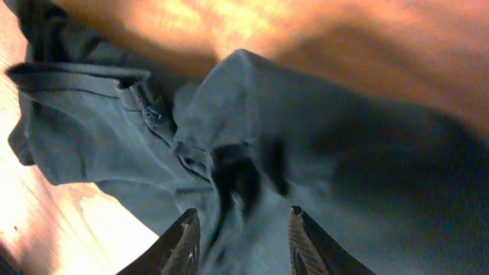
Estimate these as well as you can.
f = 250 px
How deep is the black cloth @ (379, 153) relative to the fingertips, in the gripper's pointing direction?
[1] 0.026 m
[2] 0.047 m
2
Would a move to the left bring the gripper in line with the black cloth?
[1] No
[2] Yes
1
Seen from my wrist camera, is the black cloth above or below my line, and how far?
Up by 0.007 m
